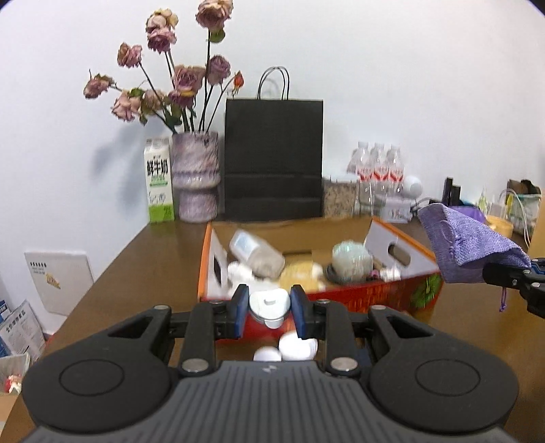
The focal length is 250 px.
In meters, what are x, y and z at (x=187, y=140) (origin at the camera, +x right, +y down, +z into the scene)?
(-0.213, -0.225, 0.603)

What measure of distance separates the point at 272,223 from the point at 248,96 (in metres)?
0.45

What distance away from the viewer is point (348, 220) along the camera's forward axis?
1.654 feet

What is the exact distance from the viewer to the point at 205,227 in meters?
0.66

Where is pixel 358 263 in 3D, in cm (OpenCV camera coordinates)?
(13.8, 5.6, 38.1)

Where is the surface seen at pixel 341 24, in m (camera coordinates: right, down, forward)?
(0.234, -0.672, 0.618)

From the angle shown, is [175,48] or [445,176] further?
[445,176]

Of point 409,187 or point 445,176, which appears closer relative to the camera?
point 409,187

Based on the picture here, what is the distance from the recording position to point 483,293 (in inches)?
13.35

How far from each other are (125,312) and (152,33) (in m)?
0.54

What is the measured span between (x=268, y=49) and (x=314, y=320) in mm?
801

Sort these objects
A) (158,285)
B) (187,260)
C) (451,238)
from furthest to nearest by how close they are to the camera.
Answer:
(187,260) → (158,285) → (451,238)

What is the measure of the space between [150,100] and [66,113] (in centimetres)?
42.9

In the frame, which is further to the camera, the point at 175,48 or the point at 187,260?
the point at 175,48

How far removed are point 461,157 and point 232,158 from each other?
0.91 metres

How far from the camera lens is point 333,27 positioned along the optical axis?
2.039 feet

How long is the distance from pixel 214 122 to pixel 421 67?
776mm

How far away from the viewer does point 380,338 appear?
0.244ft

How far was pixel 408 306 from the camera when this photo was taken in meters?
0.30

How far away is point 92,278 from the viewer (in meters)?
0.85

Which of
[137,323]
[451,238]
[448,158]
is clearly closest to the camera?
[137,323]

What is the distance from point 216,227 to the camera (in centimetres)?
46.1

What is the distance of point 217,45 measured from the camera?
2.047ft
